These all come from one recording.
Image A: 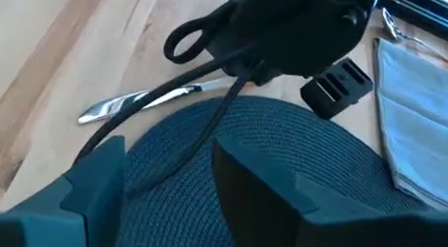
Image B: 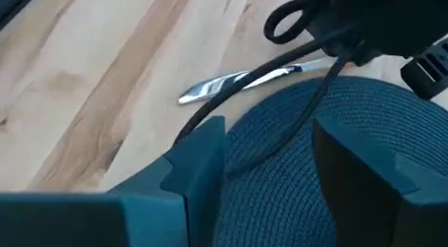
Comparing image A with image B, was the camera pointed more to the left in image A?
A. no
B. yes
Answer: A
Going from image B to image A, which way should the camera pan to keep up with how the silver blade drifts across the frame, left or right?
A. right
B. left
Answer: B
